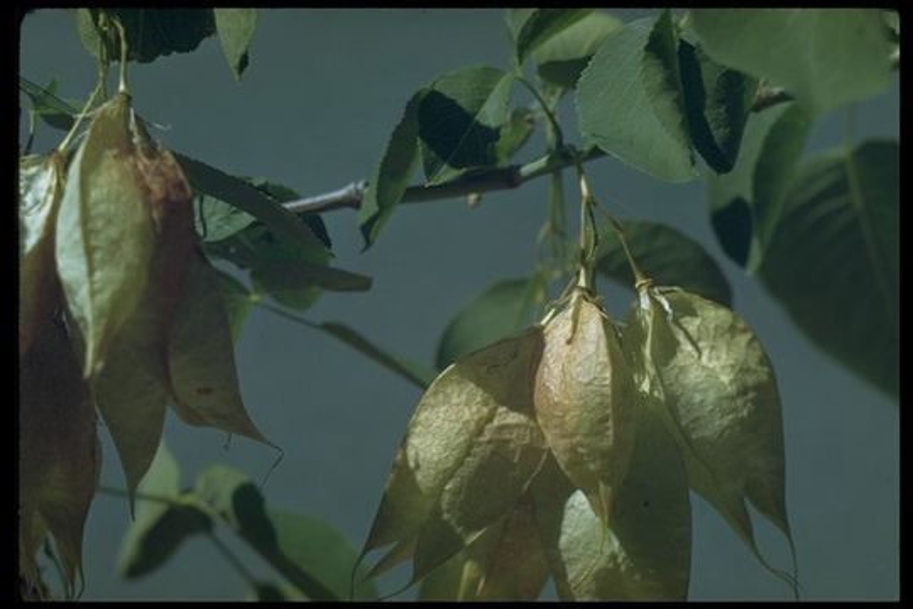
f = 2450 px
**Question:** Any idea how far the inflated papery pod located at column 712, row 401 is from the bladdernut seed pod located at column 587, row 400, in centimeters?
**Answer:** 2.3 cm

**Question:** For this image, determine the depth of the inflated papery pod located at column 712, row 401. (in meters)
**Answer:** 0.413 m

